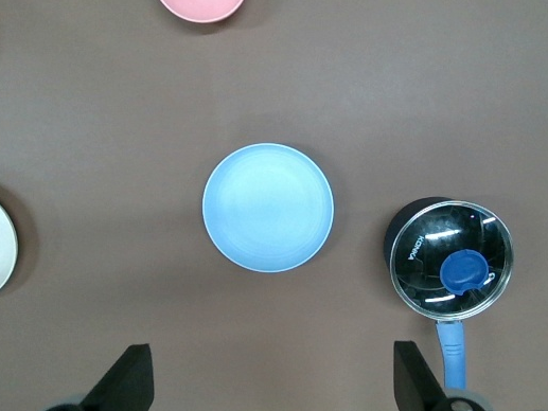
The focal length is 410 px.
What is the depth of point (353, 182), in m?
0.640
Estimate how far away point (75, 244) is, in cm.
66.3
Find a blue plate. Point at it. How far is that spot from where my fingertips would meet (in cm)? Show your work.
Where the fingertips would meet: pixel (273, 350), depth ≈ 16.4 cm
Blue plate: pixel (268, 198), depth ≈ 64.4 cm
Forward = object depth - fingertip depth = 64.4 - 16.4 = 48.0 cm
Right of the fingertips ≈ -3.9 cm
Down from the fingertips ≈ -6.3 cm
Straight-line distance = √(forward² + right² + down²) = √(48.0² + (-3.9)² + (-6.3)²) = 48.6 cm
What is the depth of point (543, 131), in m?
0.620
